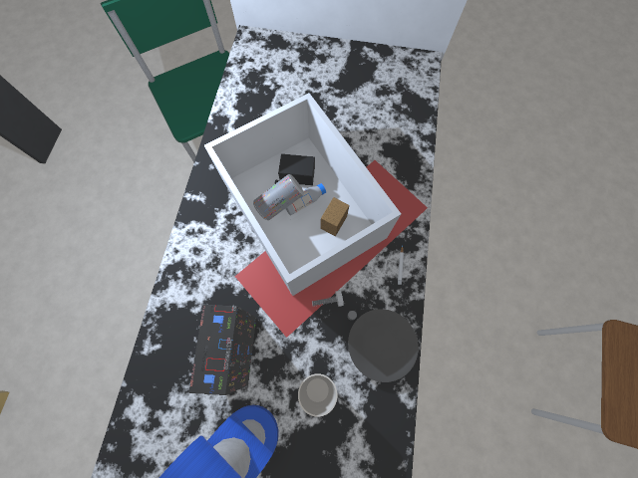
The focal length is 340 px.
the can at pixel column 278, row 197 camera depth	0.862 m
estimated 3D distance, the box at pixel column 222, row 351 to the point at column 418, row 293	0.510 m
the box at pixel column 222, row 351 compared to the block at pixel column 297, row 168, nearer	the box
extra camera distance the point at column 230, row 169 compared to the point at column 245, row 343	0.194 m
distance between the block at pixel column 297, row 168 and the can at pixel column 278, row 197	0.125 m
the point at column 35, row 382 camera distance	1.679 m
